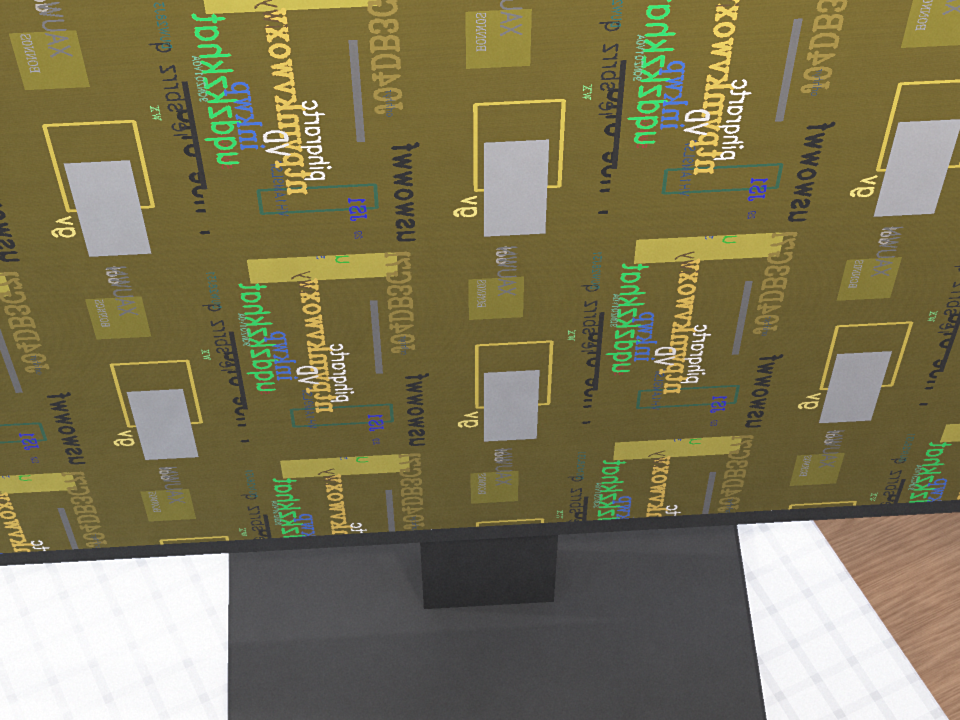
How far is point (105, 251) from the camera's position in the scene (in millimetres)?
603

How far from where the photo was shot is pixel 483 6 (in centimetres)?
52.6

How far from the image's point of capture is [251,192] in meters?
0.584

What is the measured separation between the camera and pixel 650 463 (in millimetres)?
729

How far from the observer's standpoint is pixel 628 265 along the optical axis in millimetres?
626

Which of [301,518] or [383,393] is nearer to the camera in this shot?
[383,393]

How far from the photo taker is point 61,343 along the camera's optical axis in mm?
642

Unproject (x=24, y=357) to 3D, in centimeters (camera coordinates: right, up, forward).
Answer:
(-14.8, 0.1, 64.7)

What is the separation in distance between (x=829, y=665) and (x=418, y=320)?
28.9 cm

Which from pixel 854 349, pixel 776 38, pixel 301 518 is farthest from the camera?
pixel 301 518

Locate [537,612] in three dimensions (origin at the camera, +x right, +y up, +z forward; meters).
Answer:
(0.024, -0.106, 0.837)

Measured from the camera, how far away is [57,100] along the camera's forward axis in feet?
1.790

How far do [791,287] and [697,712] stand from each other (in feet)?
0.783

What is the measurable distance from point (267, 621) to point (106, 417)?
0.600 feet

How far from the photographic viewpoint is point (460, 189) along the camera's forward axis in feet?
1.933

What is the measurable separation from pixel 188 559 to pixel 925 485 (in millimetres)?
317

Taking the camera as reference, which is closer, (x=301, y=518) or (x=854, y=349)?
(x=854, y=349)

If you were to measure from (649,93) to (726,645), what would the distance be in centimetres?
33.7

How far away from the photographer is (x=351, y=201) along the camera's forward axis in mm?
591

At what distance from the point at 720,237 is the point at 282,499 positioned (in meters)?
0.209

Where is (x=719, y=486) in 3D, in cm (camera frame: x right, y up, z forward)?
(9.0, -4.7, 74.7)

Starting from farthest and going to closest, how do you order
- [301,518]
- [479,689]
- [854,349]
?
[479,689], [301,518], [854,349]

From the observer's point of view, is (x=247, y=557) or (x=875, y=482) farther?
(x=247, y=557)
